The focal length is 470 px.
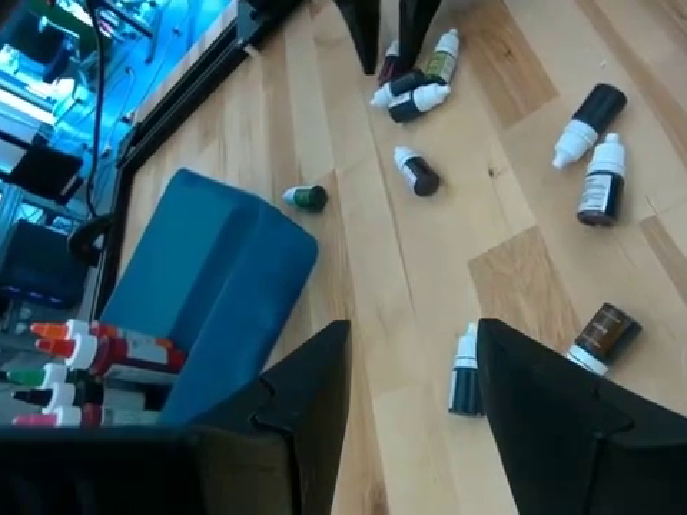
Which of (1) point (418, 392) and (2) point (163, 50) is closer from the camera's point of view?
(1) point (418, 392)

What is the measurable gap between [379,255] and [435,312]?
0.068 m

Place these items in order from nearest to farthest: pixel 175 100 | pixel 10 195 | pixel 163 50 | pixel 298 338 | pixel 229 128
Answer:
pixel 298 338 < pixel 229 128 < pixel 175 100 < pixel 10 195 < pixel 163 50

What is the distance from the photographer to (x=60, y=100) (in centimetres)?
444.8

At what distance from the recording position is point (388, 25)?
426 millimetres

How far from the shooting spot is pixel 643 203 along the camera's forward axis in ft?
0.712

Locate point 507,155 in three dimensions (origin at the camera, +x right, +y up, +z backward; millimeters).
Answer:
(102, 64, -283)

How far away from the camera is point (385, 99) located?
0.362 metres

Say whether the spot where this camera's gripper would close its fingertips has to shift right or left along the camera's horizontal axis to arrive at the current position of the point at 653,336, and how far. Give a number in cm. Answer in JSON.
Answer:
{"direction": "right", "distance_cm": 11.9}

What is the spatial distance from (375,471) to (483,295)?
120mm

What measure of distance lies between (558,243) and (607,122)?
0.069 metres

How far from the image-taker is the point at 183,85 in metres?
0.702

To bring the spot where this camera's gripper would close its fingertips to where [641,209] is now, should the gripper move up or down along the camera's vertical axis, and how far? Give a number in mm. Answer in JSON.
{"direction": "up", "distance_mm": 44}

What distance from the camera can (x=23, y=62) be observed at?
171.08 inches

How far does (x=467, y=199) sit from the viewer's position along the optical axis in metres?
0.292

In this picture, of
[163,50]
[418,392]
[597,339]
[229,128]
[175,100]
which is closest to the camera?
[597,339]

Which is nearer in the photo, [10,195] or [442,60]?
[442,60]

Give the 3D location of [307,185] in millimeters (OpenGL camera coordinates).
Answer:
(-32, 65, -421)

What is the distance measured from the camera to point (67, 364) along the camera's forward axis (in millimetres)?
388

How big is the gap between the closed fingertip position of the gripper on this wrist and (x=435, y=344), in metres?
0.169

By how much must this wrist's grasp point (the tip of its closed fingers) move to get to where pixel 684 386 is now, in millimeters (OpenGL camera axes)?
(124, -34, -72)

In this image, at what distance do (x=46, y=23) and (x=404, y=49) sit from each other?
17.858 ft

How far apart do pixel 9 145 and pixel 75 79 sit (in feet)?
3.593

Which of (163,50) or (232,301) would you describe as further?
(163,50)

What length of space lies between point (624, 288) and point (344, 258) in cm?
19.5

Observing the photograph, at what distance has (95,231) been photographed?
706 mm

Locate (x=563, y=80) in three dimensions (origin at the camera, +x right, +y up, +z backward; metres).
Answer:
(0.134, 0.108, -0.274)
